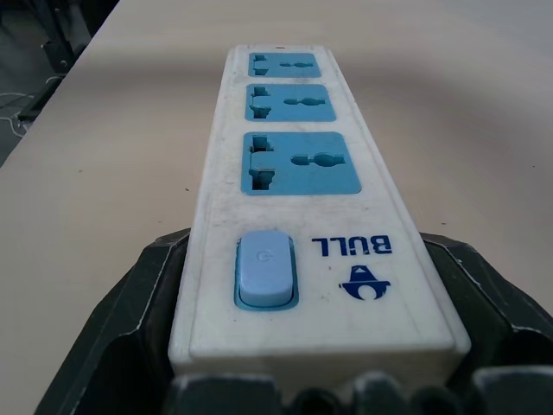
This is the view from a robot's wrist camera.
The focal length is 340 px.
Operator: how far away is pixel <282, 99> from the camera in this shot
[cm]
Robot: approx. 12.6cm
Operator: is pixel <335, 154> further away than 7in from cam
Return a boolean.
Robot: false
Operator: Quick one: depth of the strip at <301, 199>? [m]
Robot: approx. 0.084m
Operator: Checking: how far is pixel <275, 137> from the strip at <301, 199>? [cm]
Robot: approx. 3.2cm
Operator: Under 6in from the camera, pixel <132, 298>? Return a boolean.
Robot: true
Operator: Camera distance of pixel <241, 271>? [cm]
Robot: approx. 6.5cm
